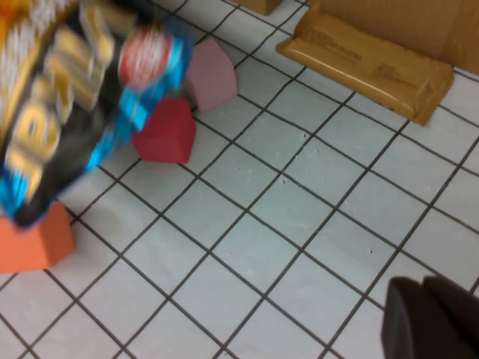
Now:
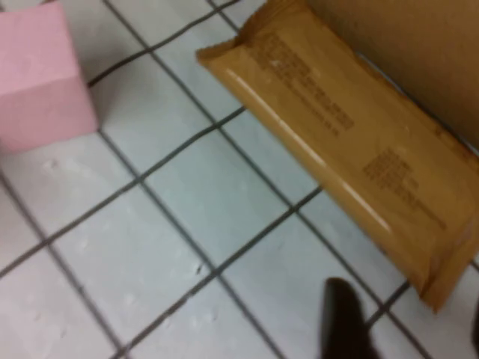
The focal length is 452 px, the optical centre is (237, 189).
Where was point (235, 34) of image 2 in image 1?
[290, 36]
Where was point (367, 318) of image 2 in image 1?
[390, 138]
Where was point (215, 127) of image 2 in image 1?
[293, 79]
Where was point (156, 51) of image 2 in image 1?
[253, 55]
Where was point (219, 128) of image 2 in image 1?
[295, 79]
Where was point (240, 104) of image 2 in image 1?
[303, 66]
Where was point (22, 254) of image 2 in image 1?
[223, 148]
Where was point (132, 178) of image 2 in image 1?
[261, 109]
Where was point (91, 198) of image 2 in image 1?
[245, 121]
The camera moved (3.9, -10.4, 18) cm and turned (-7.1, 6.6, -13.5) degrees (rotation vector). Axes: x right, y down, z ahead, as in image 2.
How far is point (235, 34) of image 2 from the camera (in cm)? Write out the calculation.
Match in image 1: (290, 36)
Lens distortion: small
With the camera's turn undone = (290, 36) rotated by (7.1, -6.6, 13.5) degrees = (282, -15)
Shift in y = -15 - 34 = -49 px
Pixels from centre = -15 - 189 = -204 px
Depth = (focal length · move down - pixels from centre · move ahead) / shift = (452 · (-10.4) - (-204) · 18) / (-49) = (-4700.8 - (-3672)) / (-49) = -1028.8 / (-49) = 21.0 cm
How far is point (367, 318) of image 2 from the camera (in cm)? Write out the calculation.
Match in image 1: (390, 138)
Lens distortion: small
With the camera's turn undone = (390, 138) rotated by (7.1, -6.6, 13.5) degrees = (350, 114)
Shift in y = 114 - 318 = -204 px
Pixels from centre = 114 - 189 = -75 px
Depth = (focal length · move down - pixels from centre · move ahead) / shift = (452 · (-10.4) - (-75) · 18) / (-204) = (-4700.8 - (-1350)) / (-204) = -3350.8 / (-204) = 16.4 cm
